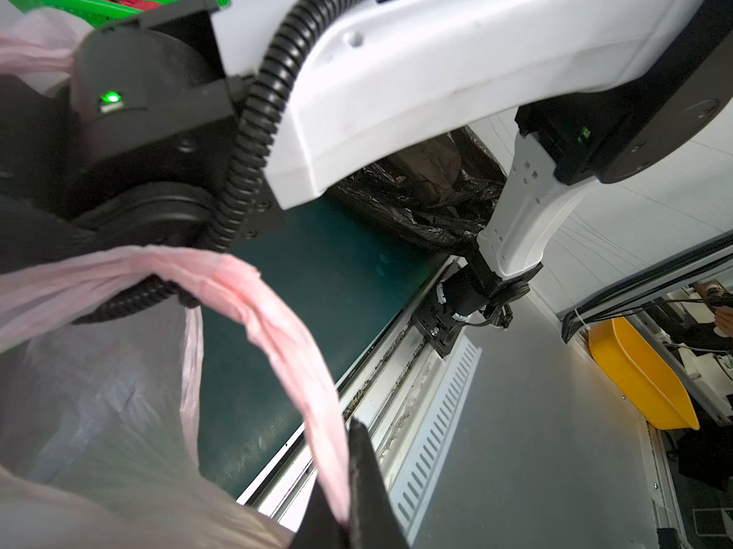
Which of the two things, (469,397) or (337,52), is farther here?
(469,397)

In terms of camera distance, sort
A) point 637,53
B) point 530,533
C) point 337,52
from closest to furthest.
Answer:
1. point 337,52
2. point 637,53
3. point 530,533

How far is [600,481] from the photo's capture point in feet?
1.658

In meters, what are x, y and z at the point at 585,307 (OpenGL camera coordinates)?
(0.462, -0.064, -0.690)

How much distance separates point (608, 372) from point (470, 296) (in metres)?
0.494

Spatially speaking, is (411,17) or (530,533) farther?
(530,533)

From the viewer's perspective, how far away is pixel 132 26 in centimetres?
9.9

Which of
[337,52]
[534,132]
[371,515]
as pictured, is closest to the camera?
[371,515]

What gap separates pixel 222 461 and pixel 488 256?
362mm

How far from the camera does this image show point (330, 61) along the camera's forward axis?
0.094 meters

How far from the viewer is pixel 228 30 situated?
0.306 ft

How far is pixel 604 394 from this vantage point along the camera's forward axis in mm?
667

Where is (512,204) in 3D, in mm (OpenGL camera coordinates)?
(145, 66, -318)

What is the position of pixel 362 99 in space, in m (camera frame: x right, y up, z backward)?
(-0.001, 0.056, -0.104)

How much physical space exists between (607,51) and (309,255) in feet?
1.047

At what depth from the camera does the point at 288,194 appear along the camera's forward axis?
11.7 cm

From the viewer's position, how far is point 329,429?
7.2 cm

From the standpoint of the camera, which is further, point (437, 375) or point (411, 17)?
point (437, 375)

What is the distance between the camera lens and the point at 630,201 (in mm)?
593

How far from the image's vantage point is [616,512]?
48.8 cm

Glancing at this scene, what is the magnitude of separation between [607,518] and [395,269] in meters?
0.445

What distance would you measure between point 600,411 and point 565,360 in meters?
0.099

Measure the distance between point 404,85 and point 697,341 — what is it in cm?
145.6
